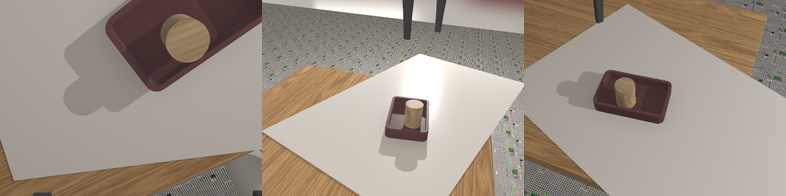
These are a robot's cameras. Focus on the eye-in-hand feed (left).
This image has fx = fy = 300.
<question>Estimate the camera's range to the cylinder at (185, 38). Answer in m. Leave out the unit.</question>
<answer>0.279</answer>
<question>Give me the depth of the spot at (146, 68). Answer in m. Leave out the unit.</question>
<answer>0.346</answer>
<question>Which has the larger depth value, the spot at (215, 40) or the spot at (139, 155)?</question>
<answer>spot at (139, 155)</answer>
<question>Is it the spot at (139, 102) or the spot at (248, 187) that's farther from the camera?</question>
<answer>spot at (248, 187)</answer>
